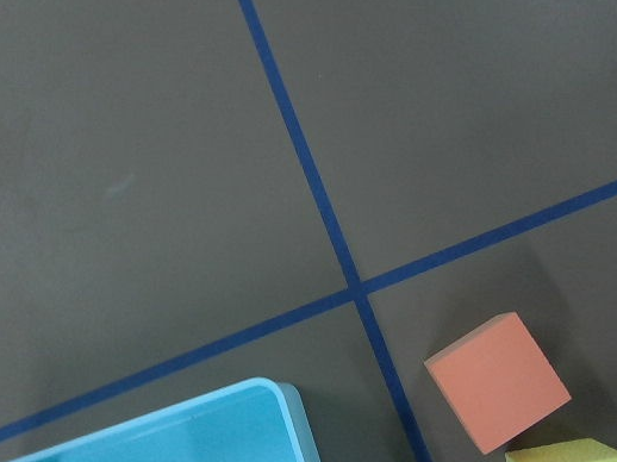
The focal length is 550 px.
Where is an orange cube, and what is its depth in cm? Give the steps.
Pixel: (500, 386)
Edges: (454, 409), (540, 353)
Apparent size = sqrt((540 - 454)^2 + (409 - 353)^2) = 103 px
Physical size ≈ 6.3 cm
Depth = focal length * physical size / apparent size = 550 * 6.3 / 103 = 33.6 cm
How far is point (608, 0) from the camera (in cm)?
41.9
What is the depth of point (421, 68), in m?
0.423
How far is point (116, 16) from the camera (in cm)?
44.5
